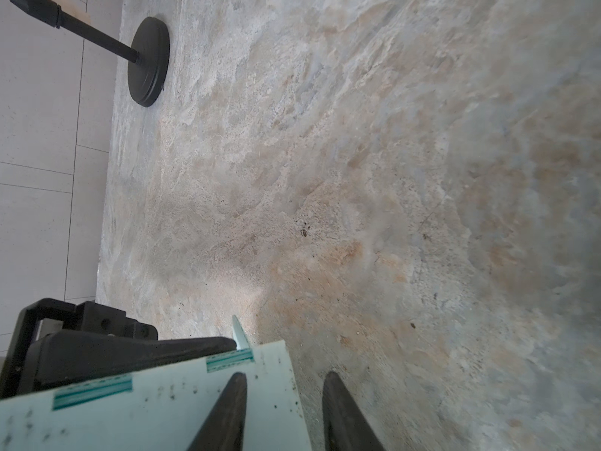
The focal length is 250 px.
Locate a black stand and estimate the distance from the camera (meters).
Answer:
(148, 62), 0.367 meters

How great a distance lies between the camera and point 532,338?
131 millimetres

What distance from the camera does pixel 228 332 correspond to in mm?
261

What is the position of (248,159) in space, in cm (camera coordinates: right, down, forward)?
(-5.5, -6.1, 25.8)

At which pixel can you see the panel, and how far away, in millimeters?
[146, 413], 73 millimeters

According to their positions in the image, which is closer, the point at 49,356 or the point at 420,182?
the point at 49,356

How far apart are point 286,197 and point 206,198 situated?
124 mm

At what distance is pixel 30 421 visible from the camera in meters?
0.06

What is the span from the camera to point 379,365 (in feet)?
0.56

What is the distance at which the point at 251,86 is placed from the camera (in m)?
0.26

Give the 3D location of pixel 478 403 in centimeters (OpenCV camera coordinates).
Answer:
(9.6, 9.1, 14.0)

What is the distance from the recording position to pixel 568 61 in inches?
5.27

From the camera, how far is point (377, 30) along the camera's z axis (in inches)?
7.38

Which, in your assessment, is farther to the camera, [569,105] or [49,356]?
[569,105]

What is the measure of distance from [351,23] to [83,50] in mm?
598

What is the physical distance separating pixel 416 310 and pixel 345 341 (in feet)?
0.18

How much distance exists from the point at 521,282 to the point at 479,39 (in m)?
0.12

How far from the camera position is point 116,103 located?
0.49 m

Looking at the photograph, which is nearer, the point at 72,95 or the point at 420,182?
the point at 420,182
